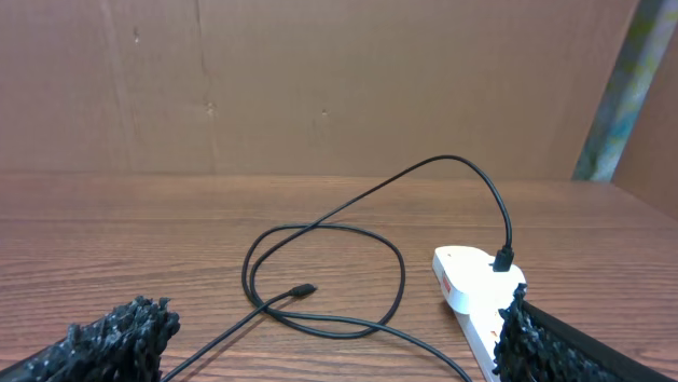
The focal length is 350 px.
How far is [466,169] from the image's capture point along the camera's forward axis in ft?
2.120

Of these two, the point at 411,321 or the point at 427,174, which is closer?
the point at 411,321

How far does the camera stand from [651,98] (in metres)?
0.581

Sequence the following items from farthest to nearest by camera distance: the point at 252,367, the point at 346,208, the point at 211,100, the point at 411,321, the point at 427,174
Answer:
the point at 427,174
the point at 211,100
the point at 346,208
the point at 411,321
the point at 252,367

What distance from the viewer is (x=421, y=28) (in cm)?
54.5

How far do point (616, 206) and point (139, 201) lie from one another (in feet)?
2.496

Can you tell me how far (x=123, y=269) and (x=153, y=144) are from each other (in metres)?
0.289

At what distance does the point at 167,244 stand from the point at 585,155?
0.715 meters

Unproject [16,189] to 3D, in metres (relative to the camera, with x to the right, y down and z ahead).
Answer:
(-0.513, -0.003, 0.547)

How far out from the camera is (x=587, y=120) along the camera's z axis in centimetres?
61.6

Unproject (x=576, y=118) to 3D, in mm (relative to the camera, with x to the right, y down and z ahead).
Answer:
(418, -128, 614)

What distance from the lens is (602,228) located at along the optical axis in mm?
505

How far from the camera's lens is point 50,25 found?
521 millimetres

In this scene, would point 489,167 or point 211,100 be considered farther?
point 489,167

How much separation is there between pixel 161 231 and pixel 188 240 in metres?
0.046

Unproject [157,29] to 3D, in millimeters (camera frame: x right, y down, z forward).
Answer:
(-278, -248, 530)

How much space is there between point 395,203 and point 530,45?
0.337m

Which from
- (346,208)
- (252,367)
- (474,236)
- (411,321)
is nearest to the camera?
(252,367)

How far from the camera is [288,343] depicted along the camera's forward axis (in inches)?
12.00

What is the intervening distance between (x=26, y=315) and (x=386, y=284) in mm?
348

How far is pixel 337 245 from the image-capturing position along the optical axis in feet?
1.448

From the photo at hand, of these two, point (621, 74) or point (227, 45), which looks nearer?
point (227, 45)

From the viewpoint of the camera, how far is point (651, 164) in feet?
1.913
